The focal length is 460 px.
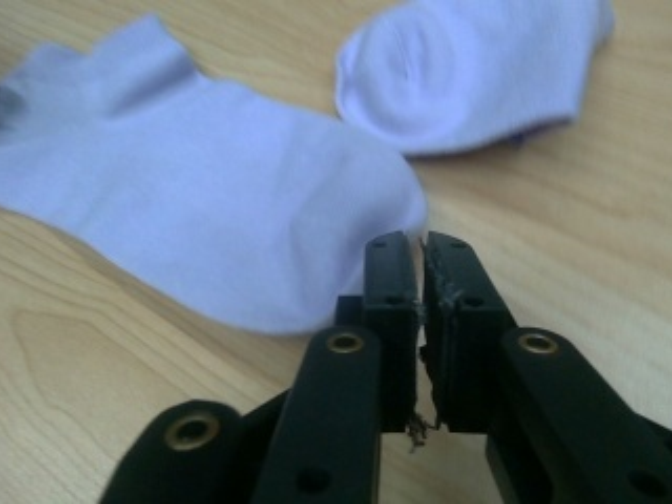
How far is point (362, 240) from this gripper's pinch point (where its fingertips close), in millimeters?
14

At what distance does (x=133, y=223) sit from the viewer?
0.152m

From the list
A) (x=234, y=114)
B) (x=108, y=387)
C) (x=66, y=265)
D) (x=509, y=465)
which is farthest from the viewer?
(x=234, y=114)

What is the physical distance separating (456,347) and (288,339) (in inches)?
2.62

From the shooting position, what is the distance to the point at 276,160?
16.2cm

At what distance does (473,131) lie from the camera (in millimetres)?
142

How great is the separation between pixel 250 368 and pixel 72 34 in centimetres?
18.1

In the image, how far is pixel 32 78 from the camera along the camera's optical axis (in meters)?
0.189

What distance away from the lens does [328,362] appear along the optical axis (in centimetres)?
6.7

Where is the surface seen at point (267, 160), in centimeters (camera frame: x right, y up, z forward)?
(-2.4, 3.2, 16.3)

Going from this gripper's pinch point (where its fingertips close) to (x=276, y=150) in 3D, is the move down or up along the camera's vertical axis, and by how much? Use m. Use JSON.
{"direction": "up", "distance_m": 0.043}

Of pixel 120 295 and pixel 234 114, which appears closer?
pixel 120 295

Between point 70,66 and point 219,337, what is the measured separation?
5.27 inches

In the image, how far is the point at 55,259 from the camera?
15.4cm

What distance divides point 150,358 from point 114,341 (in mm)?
13

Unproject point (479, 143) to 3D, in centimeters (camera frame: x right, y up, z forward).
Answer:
(4.5, 3.3, 13.8)

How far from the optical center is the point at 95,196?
16.0cm

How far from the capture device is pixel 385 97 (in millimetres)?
159

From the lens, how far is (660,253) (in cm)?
13.4

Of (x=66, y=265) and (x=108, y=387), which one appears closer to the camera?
(x=108, y=387)

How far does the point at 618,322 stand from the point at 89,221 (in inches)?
6.59

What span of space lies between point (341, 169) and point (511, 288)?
63 millimetres

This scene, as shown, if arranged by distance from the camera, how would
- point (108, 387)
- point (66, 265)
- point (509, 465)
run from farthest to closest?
point (66, 265) > point (108, 387) > point (509, 465)

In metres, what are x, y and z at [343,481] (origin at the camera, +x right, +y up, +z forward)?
(0.001, -0.024, 0.048)

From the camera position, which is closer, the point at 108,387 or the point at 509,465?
the point at 509,465

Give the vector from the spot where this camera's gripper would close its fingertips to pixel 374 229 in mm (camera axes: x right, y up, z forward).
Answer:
(-7, 12, 2)

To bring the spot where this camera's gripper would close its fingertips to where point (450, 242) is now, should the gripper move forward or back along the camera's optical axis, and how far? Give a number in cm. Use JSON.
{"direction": "back", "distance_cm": 1.8}
